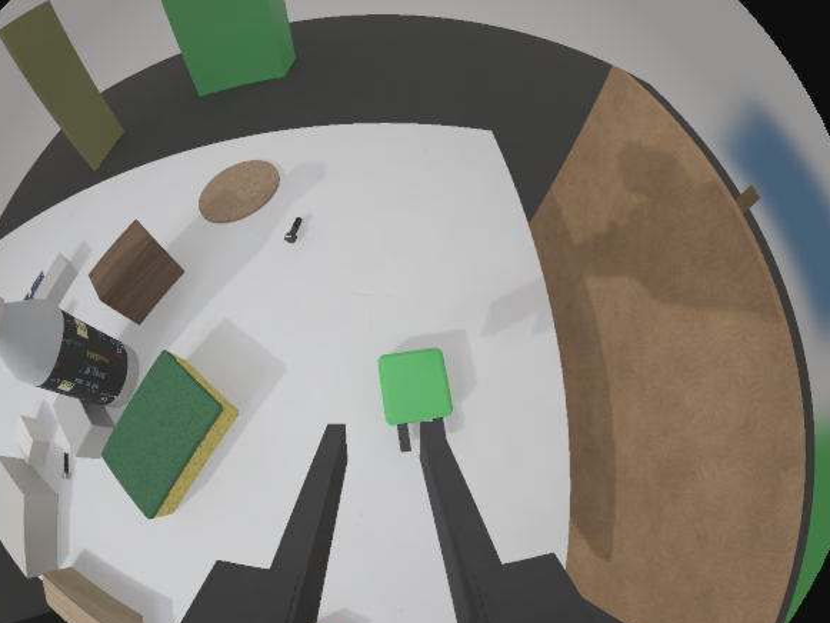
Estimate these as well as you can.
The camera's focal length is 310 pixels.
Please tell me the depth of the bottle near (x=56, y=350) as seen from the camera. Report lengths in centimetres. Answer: Approximately 12 cm.
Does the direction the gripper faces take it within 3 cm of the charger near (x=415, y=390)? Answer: Yes.
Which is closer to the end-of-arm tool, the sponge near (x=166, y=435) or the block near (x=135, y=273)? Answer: The sponge.
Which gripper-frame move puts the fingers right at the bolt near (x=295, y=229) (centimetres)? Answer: 7 cm to the left, 11 cm up, 13 cm forward.
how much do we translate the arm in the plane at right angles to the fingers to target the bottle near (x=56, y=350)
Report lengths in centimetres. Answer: 20 cm to the left, 3 cm up.
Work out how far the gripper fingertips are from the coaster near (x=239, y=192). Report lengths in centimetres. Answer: Approximately 26 cm.
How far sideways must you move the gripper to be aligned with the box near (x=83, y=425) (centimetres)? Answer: 23 cm to the left.
